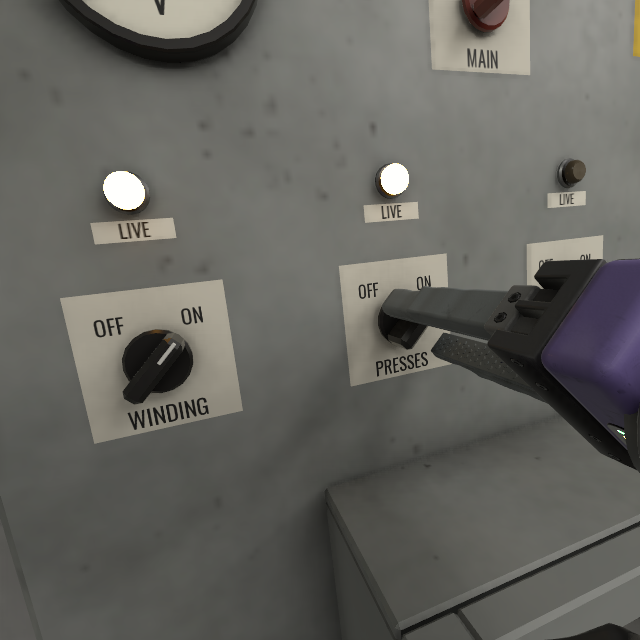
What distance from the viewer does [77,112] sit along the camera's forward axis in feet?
0.613

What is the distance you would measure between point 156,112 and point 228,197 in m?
0.059

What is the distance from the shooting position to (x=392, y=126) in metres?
0.241

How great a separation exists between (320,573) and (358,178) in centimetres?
30.2

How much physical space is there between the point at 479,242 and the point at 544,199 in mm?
74

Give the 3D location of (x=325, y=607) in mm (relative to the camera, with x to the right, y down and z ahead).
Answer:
(4, 232, 276)

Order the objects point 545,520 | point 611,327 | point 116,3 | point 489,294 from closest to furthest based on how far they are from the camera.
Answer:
point 611,327, point 489,294, point 116,3, point 545,520

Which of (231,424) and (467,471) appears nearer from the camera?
(231,424)

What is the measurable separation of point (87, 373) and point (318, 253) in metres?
0.161

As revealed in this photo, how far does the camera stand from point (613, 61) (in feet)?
0.960

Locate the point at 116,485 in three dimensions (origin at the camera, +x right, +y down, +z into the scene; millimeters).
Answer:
(-129, 105, 217)

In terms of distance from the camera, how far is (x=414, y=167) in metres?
0.250

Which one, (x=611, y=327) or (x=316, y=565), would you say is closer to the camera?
(x=611, y=327)

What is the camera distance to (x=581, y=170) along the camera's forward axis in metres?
0.283

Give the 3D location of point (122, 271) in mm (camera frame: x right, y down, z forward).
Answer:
(-117, -29, 203)

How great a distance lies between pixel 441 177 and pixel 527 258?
0.350 feet

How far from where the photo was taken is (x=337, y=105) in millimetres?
228

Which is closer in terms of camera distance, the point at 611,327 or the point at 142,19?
the point at 611,327

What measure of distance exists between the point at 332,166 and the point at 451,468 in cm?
24.2

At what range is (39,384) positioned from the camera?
0.648 feet

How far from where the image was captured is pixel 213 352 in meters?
0.224

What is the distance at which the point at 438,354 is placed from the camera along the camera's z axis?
0.236 m

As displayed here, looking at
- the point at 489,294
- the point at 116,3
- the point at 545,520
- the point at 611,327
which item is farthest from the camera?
the point at 545,520
